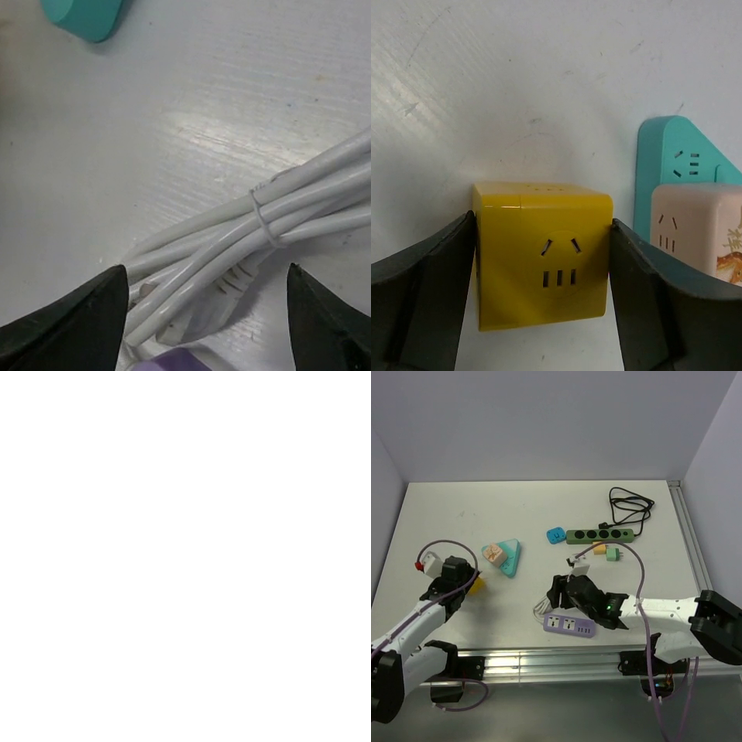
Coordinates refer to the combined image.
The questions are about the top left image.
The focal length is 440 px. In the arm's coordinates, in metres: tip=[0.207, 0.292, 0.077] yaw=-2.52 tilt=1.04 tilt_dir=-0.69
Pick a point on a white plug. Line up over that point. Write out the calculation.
White plug: pixel (214, 297)
Going straight down, the gripper lands at: (257, 277)
Offset right in the image: about -0.018 m
Offset up in the image: about -0.009 m
Image right, in the arm's axes = (cos(yaw), sin(yaw)) = (cos(-2.52), sin(-2.52)) = (-0.813, -0.582)
Image up, in the arm's axes = (-sin(yaw), cos(yaw)) = (0.582, -0.813)
Move = offset right * image right + offset up * image up = -0.018 * (-0.813, -0.582) + (-0.009) * (0.582, -0.813) = (0.009, 0.018) m
Target = tip + move = (0.207, 0.292) + (0.009, 0.018) = (0.216, 0.310) m
Length of the move = sqrt(0.009^2 + 0.018^2) = 0.02012 m
Lined up to begin with (within 0.02 m)? 0.02012 >= 0.02, so no
